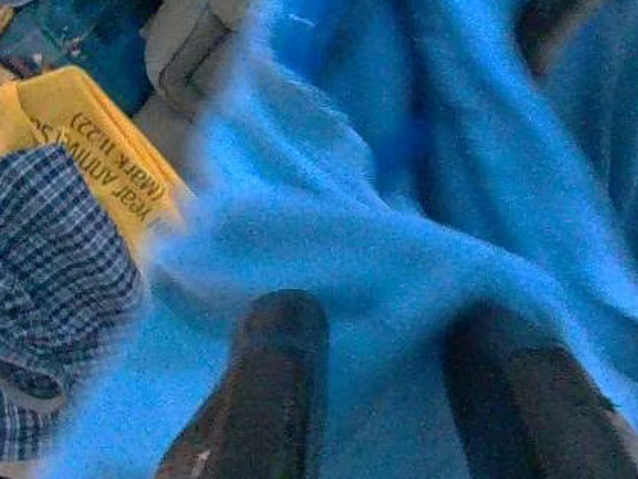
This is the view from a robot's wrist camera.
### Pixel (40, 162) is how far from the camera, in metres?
~0.714 metres.

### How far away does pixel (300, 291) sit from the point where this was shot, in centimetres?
~10.3 centimetres.

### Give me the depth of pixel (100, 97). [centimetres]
~78.8 centimetres.

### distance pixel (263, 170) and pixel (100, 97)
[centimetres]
~73.0 centimetres.

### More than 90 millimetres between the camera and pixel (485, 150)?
Yes.

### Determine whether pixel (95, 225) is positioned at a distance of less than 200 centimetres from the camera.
Yes.

